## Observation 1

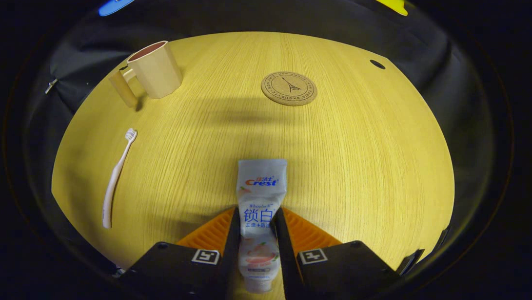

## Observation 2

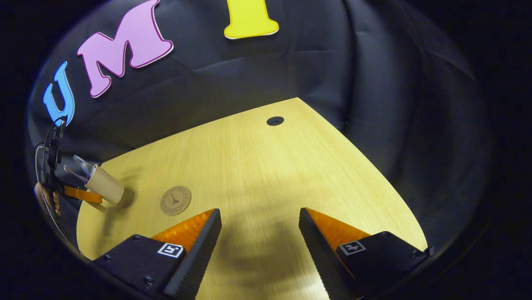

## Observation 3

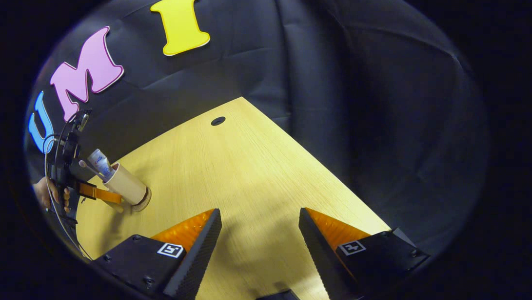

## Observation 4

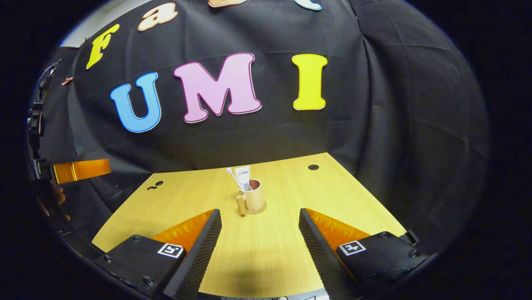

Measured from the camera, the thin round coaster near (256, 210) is 50.9 cm away.
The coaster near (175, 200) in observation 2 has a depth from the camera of 30.2 cm.
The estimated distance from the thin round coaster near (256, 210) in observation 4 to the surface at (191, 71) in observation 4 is 68.8 cm.
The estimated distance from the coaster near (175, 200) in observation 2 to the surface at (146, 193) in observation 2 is 12.8 cm.
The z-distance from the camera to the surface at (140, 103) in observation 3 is 40.8 cm.
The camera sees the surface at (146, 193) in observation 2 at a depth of 32.8 cm.
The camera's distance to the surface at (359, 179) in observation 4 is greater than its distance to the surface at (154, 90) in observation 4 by 25.5 cm.
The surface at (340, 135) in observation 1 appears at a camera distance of 19.7 cm.
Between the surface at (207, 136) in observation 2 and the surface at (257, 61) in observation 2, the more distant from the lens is the surface at (207, 136) in observation 2.
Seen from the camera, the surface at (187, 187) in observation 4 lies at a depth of 69.3 cm.
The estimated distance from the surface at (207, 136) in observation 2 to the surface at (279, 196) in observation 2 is 34.1 cm.
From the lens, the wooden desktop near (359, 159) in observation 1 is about 18.1 cm away.
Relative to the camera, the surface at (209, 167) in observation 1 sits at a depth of 16.9 cm.
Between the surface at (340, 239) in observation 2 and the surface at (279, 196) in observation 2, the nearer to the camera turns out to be the surface at (340, 239) in observation 2.
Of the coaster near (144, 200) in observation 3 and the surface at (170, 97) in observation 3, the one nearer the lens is the coaster near (144, 200) in observation 3.
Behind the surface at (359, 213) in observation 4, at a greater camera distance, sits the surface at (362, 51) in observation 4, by 15.8 cm.
